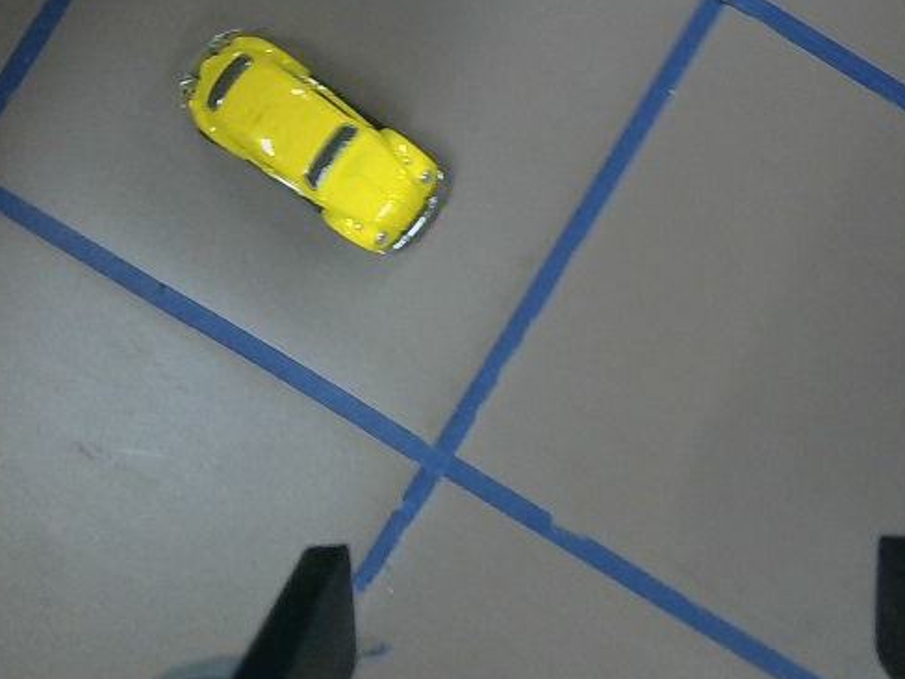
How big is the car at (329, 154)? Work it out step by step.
Actual size ≈ 11.4 cm
Edges: (201, 61), (425, 223)
Size in the image = √((425 − 201)² + (223 − 61)²) = 276 px
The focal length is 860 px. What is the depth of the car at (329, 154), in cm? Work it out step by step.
Distance = focal length × actual size ÷ size in the image = 860 × 11.4 ÷ 276 = 35.5 cm
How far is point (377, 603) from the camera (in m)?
0.367
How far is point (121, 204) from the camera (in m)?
0.370
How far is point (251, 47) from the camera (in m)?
0.356
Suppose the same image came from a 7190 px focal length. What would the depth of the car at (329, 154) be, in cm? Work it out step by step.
Distance = focal length × actual size ÷ size in the image = 7190 × 11.4 ÷ 276 = 297.0 cm
